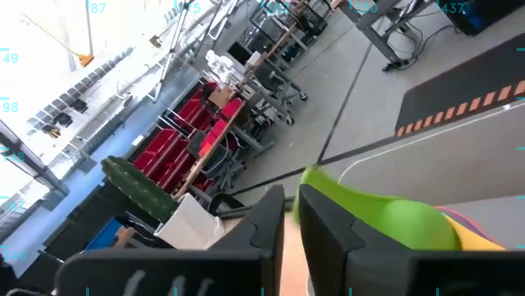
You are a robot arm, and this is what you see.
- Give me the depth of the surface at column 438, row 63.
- Around 1.88m
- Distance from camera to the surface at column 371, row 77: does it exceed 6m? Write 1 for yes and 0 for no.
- 0
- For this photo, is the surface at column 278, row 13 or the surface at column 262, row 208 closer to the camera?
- The surface at column 262, row 208
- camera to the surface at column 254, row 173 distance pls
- Around 3.72m
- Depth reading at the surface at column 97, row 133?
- Around 4.41m
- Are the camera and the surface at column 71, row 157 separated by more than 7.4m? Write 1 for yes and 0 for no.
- 0
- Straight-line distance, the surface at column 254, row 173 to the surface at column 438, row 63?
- Around 2.49m
